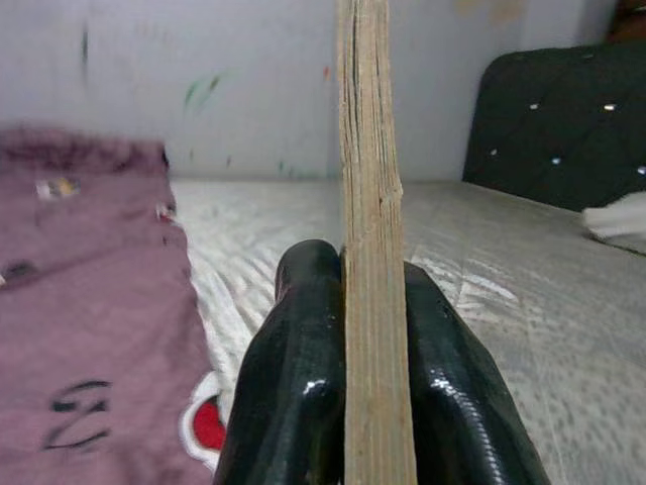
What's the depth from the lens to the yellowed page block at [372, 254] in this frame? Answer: 6.5 cm.
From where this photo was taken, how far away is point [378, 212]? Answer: 6.7 cm.
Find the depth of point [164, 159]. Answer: 119.4 cm.
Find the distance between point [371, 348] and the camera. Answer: 6.1 cm.
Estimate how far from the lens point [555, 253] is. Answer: 89.7 cm.
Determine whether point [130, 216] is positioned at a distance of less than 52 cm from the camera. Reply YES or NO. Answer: NO.
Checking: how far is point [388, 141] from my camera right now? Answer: 7.3 cm.
